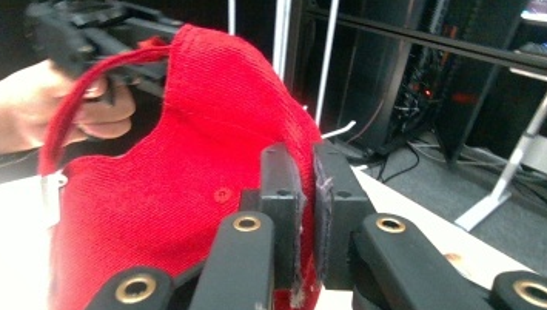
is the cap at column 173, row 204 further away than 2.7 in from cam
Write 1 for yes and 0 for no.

1

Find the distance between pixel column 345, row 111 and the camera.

77.0 in

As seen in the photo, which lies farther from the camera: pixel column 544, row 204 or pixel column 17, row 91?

Pixel column 544, row 204

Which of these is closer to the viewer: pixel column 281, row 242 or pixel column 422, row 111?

Pixel column 281, row 242

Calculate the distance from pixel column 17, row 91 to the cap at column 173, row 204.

9.0 in

